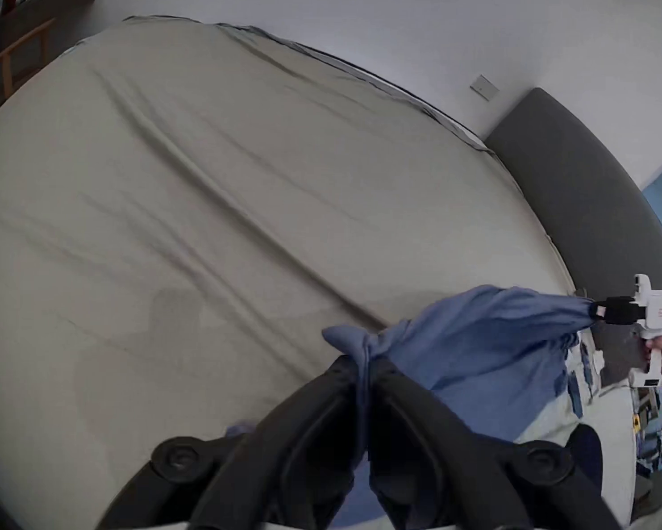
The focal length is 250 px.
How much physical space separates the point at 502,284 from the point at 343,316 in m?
0.416

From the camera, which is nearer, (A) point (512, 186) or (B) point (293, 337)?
(B) point (293, 337)

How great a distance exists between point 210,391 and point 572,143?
1479 millimetres

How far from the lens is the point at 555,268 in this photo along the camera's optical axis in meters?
0.735

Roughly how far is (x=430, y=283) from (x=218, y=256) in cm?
30.8

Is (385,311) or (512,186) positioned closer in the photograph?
(385,311)

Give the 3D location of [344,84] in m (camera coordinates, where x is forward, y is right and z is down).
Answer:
(0.693, 0.029, -0.589)

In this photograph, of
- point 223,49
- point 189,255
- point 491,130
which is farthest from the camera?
point 491,130

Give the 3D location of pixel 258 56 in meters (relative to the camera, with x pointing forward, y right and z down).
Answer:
(0.575, -0.242, -0.613)

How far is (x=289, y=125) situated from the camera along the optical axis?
1.455 ft

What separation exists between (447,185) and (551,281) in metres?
0.522

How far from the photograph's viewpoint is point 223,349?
0.729ft

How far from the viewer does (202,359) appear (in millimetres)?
209

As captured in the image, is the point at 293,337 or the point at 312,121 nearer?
the point at 293,337

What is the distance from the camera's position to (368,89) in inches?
29.61

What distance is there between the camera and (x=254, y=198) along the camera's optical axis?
0.324 m

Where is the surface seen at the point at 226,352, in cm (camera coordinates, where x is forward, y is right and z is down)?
(22.2, -10.0, 8.3)

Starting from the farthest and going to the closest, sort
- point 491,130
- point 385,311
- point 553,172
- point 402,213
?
point 491,130
point 553,172
point 402,213
point 385,311

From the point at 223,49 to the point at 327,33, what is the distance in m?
0.493

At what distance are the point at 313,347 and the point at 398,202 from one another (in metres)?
0.322

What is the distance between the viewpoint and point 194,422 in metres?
0.178

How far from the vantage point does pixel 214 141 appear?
0.343m

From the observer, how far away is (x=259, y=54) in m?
0.573
